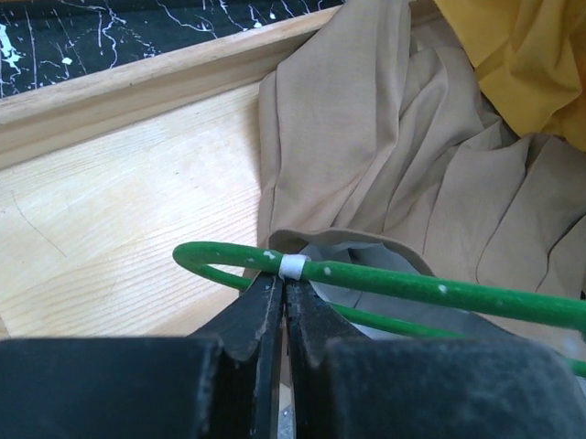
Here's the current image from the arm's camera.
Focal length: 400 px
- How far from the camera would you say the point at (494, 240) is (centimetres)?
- It's 27.8 centimetres away.
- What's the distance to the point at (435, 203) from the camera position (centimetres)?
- Roughly 28.2 centimetres.
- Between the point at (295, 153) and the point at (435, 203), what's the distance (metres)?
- About 0.107 metres apart.
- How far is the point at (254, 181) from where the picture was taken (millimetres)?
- Somewhere near 310 millimetres.
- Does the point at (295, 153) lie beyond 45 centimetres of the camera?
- no
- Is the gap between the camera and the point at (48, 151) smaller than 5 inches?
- no
